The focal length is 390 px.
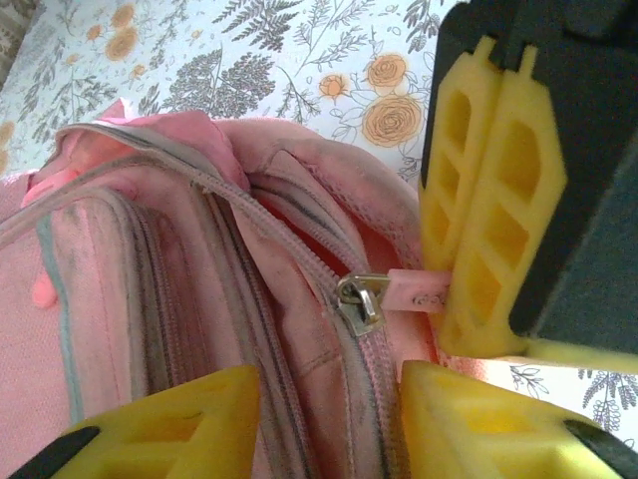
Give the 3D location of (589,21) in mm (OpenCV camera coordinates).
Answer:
(30, -24, 43)

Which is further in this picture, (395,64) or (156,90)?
(156,90)

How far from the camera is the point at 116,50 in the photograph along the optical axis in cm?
38.6

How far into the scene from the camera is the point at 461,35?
0.234 ft

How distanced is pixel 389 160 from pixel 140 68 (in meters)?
0.269

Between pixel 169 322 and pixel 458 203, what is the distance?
4.16 inches

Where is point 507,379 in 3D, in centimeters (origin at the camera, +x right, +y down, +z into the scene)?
(8.8, 6.6, 18.3)

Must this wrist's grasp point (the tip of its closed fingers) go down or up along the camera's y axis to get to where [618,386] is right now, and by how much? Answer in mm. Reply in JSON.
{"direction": "down", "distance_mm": 30}

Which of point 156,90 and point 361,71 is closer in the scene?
point 361,71

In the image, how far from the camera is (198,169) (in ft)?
0.435

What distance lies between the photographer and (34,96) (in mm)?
410

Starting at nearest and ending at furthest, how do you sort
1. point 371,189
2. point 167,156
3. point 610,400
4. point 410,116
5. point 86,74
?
point 371,189
point 167,156
point 610,400
point 410,116
point 86,74

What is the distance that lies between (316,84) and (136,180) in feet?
0.548

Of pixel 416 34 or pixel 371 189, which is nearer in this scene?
pixel 371 189

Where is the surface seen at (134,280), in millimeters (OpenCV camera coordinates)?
(-66, 14, 136)

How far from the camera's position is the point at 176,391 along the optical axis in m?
0.077

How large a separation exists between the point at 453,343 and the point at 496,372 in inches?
4.94

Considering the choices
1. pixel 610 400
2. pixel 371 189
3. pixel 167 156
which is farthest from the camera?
pixel 610 400

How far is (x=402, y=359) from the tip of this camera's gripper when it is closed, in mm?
20

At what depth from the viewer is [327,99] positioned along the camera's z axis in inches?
10.84

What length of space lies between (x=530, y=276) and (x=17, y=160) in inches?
18.70

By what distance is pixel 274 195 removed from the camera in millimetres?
130

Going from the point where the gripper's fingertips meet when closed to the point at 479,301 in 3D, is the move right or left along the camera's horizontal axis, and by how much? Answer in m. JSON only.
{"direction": "right", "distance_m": 0.027}

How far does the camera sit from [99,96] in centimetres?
37.0

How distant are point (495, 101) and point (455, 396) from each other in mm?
53

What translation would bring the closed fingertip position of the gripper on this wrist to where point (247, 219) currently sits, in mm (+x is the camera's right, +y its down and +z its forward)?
(-26, -41, 30)

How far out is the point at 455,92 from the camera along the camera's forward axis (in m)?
0.073
